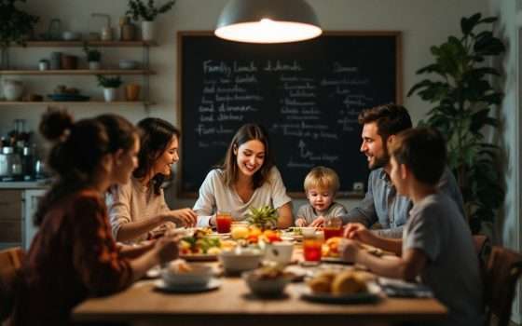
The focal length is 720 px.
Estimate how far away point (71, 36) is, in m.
5.34
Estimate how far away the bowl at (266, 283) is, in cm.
186.2
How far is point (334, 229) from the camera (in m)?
2.79
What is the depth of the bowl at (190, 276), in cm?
194.5
